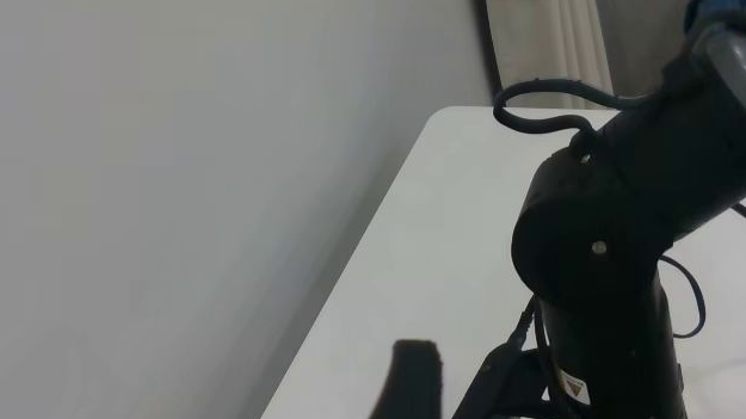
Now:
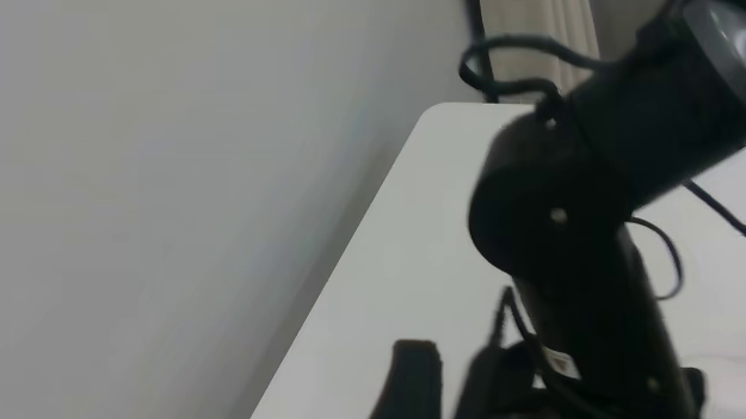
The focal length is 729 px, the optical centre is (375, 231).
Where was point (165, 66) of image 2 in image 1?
[179, 70]
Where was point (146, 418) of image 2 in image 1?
[161, 416]
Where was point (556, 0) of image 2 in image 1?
[563, 2]
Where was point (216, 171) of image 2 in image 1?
[229, 173]
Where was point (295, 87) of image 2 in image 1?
[305, 90]
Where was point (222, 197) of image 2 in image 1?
[234, 199]
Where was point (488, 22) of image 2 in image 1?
[495, 24]
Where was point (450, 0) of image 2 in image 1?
[458, 3]
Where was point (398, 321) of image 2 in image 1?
[408, 320]
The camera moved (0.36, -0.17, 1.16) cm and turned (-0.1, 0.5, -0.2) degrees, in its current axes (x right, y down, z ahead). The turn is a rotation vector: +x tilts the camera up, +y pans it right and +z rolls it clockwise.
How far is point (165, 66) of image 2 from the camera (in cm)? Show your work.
Match in image 1: (179, 70)
Lens distortion: small
Without the rotation = (179, 70) rotated by (0.1, -0.5, 0.2) degrees = (173, 68)
Parallax in x = 173 - 165 = 8 px, too small to triangulate
Estimated depth ≈ 75.0 cm
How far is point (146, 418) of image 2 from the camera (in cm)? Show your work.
Match in image 1: (161, 416)
Lens distortion: small
Without the rotation = (161, 416) rotated by (0.1, -0.5, 0.2) degrees = (154, 414)
Parallax in x = 154 - 146 = 8 px, too small to triangulate
Estimated depth ≈ 77.9 cm
